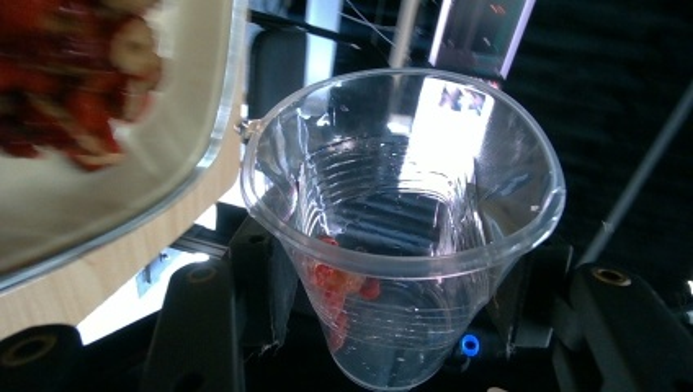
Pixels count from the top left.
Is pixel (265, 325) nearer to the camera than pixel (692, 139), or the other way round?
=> pixel (265, 325)
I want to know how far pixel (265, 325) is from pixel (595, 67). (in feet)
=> 8.9
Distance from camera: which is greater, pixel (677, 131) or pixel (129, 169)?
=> pixel (677, 131)
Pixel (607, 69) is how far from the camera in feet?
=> 7.1
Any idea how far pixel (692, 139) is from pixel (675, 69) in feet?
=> 1.7
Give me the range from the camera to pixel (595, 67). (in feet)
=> 7.1
